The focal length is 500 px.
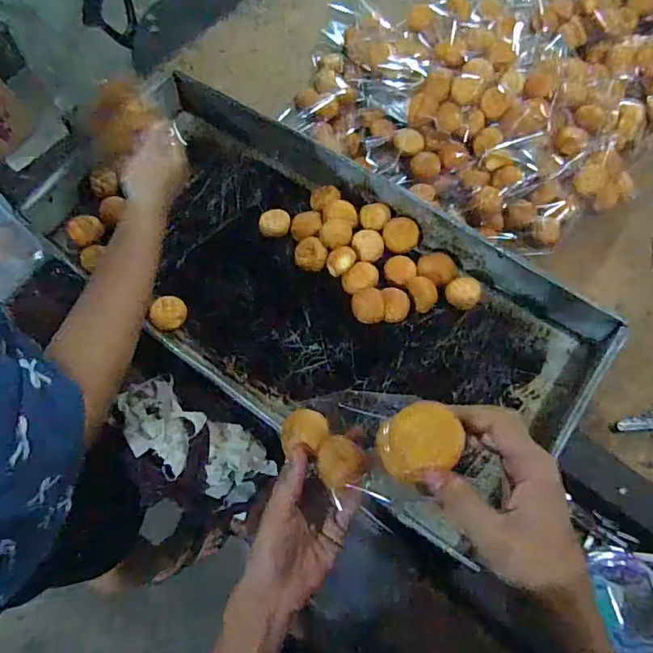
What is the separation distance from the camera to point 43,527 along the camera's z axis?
0.653 m

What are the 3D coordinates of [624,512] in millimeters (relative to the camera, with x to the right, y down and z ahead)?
(381, 238, 641)

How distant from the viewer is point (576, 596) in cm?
31.5

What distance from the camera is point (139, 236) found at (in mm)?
554

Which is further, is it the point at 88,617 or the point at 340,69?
the point at 88,617

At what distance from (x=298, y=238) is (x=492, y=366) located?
0.338 metres

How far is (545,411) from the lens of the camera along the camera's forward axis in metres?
0.663

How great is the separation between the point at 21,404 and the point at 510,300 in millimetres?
619

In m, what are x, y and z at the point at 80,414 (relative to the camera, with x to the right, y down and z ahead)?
(-0.243, 0.087, 0.494)

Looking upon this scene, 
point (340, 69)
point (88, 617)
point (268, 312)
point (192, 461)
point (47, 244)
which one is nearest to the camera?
point (192, 461)

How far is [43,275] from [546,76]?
0.912m

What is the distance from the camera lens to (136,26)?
159.3 cm

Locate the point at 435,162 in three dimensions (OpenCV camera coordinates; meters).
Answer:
(0.182, -0.273, 0.837)

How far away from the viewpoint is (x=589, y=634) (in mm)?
315

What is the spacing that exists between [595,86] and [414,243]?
0.440m

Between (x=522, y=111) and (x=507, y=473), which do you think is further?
(x=522, y=111)

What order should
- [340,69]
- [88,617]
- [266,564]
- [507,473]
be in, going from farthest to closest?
[88,617] > [340,69] > [266,564] > [507,473]

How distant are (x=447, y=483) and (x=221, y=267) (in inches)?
21.11

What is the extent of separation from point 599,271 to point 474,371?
0.282m

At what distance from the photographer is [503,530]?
1.083ft

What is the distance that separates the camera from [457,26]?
83.2cm

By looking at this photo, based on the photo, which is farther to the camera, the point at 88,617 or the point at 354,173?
the point at 88,617

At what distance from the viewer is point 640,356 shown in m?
0.735
